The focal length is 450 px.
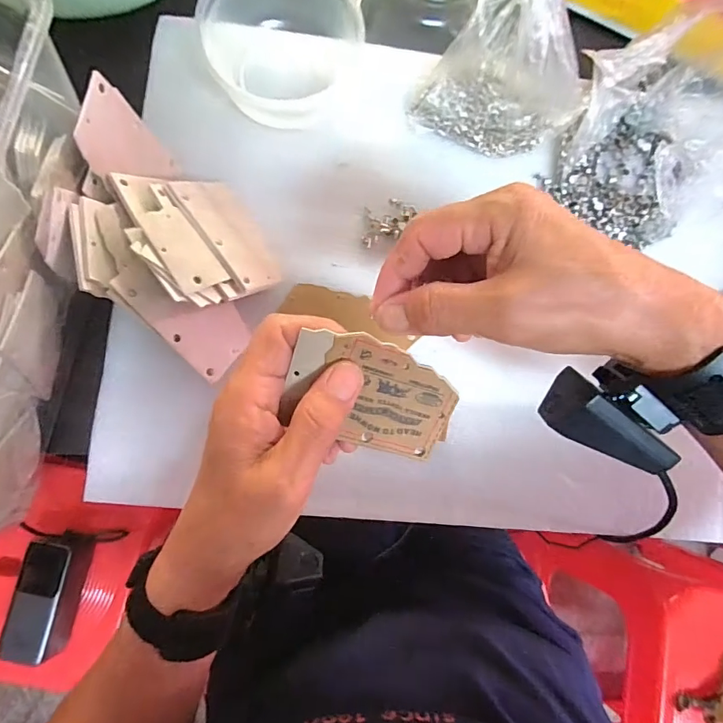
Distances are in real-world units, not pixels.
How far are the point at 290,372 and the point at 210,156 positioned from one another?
0.764ft

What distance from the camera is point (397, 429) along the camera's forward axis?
230 mm

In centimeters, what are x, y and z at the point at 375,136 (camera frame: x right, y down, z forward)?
(1.1, -17.7, 37.9)

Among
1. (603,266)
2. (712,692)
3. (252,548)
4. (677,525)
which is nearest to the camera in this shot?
(603,266)

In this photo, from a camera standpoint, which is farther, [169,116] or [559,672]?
[169,116]

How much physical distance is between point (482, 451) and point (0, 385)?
0.996 feet

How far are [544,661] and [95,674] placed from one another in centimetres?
29.8

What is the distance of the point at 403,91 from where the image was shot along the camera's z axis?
1.242 feet

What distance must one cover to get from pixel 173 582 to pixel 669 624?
27.72 inches

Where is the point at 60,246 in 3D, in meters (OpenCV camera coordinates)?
(-0.177, -0.066, 0.274)

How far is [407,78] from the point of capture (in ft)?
1.242

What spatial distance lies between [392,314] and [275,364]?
60 mm

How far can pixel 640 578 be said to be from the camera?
0.675 meters

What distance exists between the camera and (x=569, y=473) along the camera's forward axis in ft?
1.098

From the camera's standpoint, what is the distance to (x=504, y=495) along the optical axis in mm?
332

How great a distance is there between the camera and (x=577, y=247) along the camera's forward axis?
0.185m

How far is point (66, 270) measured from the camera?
0.282 m

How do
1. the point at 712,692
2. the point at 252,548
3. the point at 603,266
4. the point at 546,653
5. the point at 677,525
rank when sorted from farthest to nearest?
the point at 712,692 > the point at 677,525 > the point at 546,653 > the point at 252,548 > the point at 603,266

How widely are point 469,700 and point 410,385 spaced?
0.667ft

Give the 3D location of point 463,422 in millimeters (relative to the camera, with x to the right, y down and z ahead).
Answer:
(76, 47, 335)

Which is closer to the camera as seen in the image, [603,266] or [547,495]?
[603,266]

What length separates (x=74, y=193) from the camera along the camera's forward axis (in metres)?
0.280

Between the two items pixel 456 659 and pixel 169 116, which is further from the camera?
pixel 169 116
